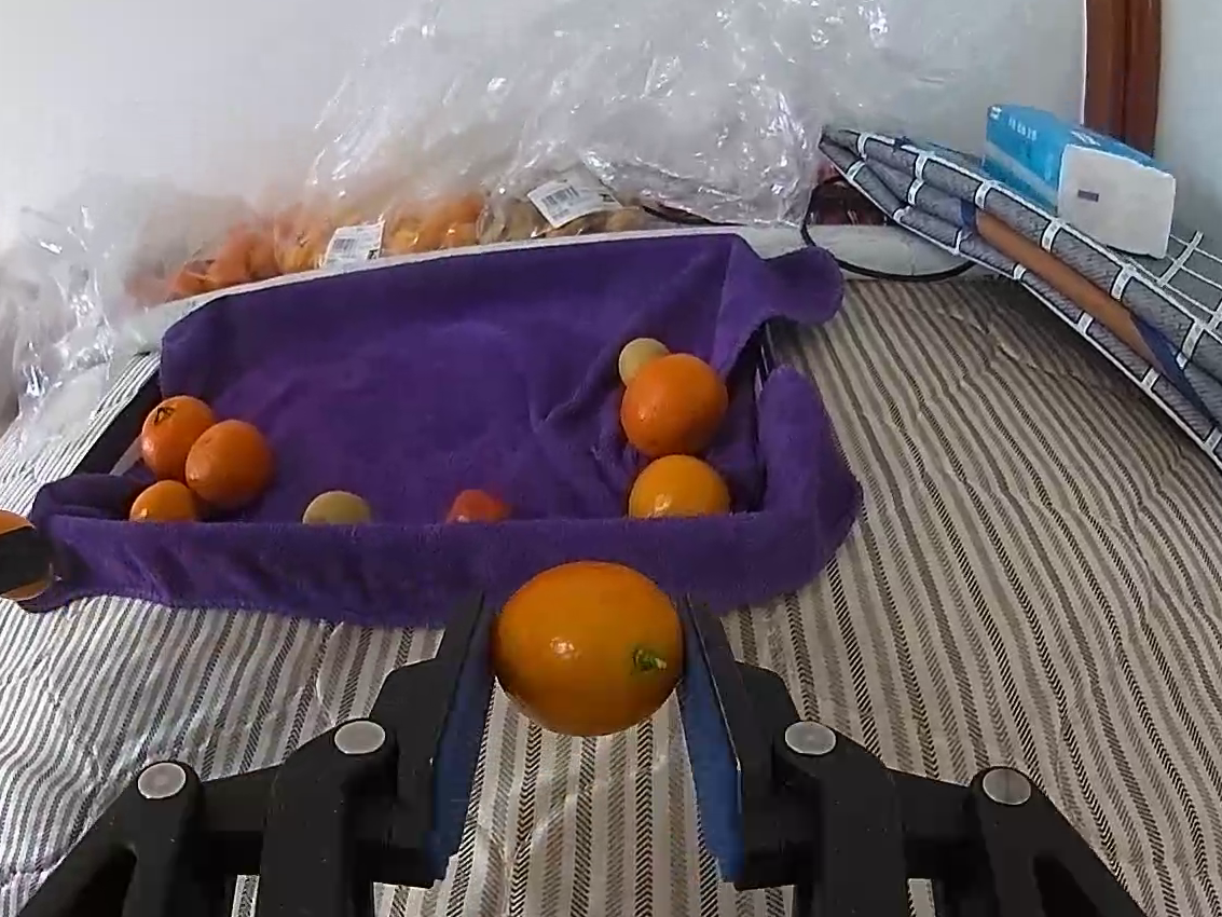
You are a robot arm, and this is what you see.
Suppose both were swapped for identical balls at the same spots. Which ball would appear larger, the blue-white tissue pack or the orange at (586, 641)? the orange
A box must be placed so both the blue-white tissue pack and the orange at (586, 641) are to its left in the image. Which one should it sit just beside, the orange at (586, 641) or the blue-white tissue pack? the blue-white tissue pack
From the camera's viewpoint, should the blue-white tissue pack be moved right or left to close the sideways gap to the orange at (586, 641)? left
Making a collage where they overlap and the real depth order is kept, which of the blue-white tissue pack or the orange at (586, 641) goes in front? the orange
